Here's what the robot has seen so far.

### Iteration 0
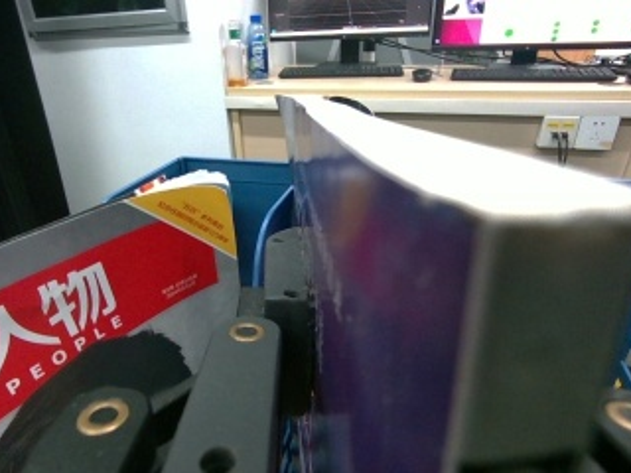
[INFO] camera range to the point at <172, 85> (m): 1.41
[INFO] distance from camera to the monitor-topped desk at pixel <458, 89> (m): 1.29
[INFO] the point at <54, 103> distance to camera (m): 1.53

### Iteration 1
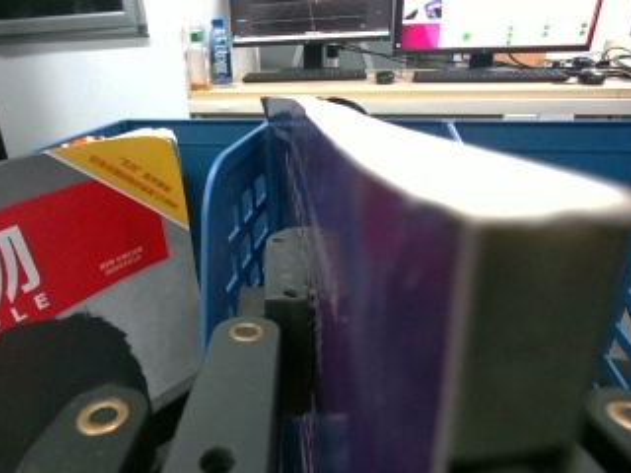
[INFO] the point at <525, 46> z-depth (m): 1.46
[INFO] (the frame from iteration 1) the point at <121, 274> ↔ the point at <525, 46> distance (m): 1.62
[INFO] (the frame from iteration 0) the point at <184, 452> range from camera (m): 0.05

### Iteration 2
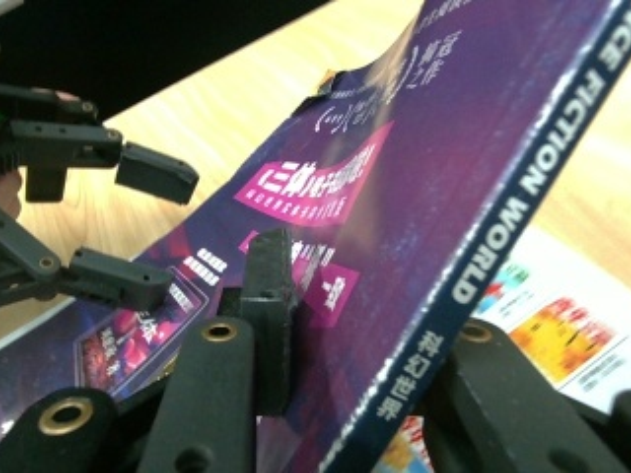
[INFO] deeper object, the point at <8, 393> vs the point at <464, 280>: point at <8, 393>
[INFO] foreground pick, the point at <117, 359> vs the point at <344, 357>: point at <344, 357>

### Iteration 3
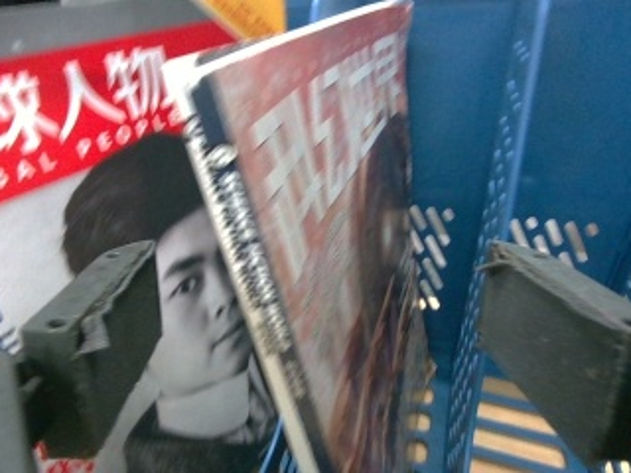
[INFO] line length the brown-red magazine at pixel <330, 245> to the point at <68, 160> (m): 0.12

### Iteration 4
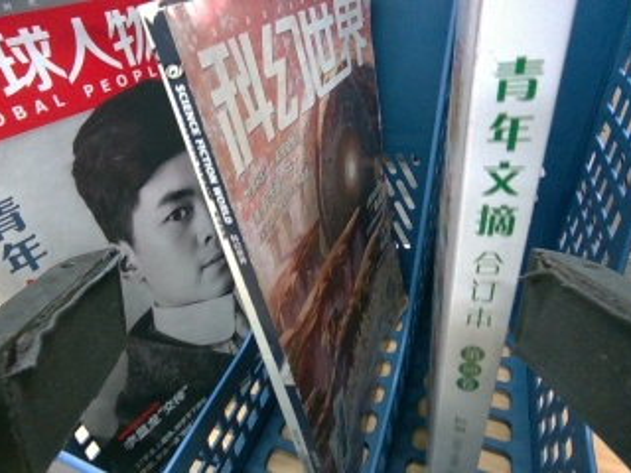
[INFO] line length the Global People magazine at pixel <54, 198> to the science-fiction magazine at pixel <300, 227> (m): 0.12
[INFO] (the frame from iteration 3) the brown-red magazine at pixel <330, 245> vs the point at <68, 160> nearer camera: brown-red magazine at pixel <330, 245>
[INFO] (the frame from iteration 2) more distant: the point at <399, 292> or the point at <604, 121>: point at <604, 121>
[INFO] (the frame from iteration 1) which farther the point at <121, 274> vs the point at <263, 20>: point at <263, 20>
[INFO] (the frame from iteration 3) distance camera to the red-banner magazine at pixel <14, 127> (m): 0.16
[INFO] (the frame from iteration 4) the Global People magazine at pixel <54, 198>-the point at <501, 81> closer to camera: point at <501, 81>
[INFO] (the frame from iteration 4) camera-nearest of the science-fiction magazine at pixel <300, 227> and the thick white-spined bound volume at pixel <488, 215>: thick white-spined bound volume
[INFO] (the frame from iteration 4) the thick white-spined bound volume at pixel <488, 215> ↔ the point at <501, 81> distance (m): 0.03
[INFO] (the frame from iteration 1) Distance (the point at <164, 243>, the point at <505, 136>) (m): 0.16
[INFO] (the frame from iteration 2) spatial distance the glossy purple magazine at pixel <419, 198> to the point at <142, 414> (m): 0.06
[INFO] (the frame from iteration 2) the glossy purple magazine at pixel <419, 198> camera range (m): 0.07
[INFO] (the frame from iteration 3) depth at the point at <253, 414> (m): 0.26
